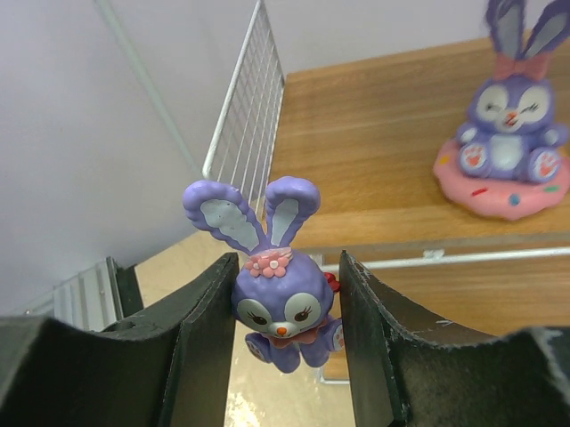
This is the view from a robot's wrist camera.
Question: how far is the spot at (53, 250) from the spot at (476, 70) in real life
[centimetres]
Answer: The distance is about 56.3 centimetres.

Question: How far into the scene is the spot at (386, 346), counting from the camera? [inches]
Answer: It's about 2.9 inches away.

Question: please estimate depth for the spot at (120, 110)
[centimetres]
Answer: Maybe 41.9 centimetres.

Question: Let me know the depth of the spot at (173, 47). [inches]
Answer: Roughly 15.7 inches from the viewpoint.

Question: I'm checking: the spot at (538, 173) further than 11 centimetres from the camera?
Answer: Yes

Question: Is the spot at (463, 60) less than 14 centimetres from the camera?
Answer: No

